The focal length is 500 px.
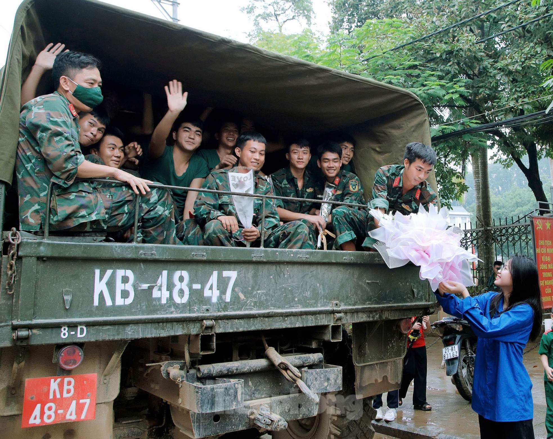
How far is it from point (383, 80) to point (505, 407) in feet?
21.9

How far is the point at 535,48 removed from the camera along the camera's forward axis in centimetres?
894

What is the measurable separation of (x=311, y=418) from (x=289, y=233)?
137cm

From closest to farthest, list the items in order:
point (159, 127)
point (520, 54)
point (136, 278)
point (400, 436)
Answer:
point (136, 278) → point (159, 127) → point (400, 436) → point (520, 54)

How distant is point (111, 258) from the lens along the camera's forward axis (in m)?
2.19

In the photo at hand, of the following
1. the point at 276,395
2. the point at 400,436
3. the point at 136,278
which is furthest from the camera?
the point at 400,436

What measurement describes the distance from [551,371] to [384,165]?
205cm

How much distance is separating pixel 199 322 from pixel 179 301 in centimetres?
14

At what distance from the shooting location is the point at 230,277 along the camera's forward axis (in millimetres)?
2502

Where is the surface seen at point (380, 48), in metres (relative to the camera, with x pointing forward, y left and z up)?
(9.20, -1.90, 3.13)

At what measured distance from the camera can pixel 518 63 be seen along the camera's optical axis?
353 inches

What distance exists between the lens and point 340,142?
14.4 feet

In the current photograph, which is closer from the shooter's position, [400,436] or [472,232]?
[400,436]

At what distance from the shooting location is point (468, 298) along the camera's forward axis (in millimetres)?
2904

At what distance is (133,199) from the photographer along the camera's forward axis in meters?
2.83

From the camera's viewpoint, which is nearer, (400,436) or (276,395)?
(276,395)

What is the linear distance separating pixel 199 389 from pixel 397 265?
1.39 meters

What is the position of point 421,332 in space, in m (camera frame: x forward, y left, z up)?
(5.21, -1.50, -1.16)

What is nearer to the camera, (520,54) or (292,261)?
(292,261)

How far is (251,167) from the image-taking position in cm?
383

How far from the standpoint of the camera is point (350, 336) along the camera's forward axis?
11.4ft

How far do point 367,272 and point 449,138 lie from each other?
6126mm

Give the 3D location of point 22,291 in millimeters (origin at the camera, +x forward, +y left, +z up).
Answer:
(1975, 995, -281)
